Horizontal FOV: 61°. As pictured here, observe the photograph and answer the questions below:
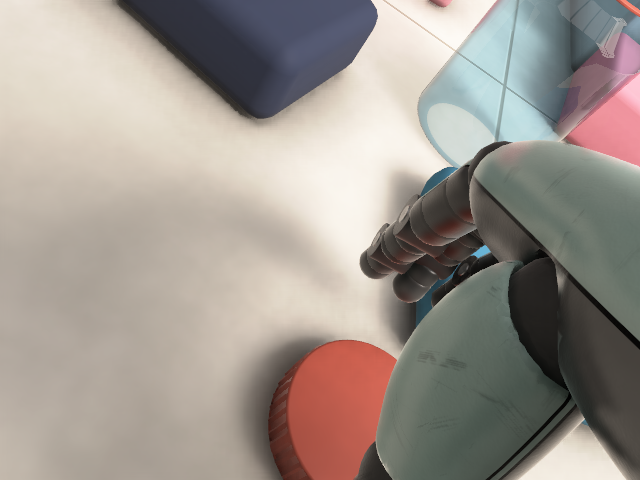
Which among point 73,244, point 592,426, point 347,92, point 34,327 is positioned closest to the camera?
point 592,426

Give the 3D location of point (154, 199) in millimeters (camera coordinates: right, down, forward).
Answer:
(-73, -18, 240)

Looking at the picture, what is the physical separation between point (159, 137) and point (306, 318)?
11.1 cm

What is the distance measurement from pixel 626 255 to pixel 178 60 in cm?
27.1

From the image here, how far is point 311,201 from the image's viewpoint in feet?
0.93

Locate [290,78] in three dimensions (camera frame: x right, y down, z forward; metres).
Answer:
(-0.015, -0.080, 0.271)

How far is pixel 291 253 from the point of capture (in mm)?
260

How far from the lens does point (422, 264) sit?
0.21 m

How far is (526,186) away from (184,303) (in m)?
0.15

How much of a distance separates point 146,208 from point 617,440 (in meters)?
0.21

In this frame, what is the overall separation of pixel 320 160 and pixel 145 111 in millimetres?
95

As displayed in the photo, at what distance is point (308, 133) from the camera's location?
0.31 metres

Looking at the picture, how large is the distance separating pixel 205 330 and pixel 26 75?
0.464ft

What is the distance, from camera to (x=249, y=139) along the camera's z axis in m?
0.29

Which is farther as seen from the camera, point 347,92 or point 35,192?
point 347,92

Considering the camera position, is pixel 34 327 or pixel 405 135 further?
pixel 405 135

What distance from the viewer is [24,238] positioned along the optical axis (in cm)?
20.4

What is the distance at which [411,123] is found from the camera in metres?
0.37

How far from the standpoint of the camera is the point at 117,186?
235 mm

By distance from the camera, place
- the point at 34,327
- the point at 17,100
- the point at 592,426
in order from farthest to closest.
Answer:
1. the point at 17,100
2. the point at 34,327
3. the point at 592,426

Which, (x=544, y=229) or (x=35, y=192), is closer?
(x=544, y=229)

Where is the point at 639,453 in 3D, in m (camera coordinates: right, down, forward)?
(0.036, 0.024, 0.062)

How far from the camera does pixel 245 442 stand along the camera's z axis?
0.20m
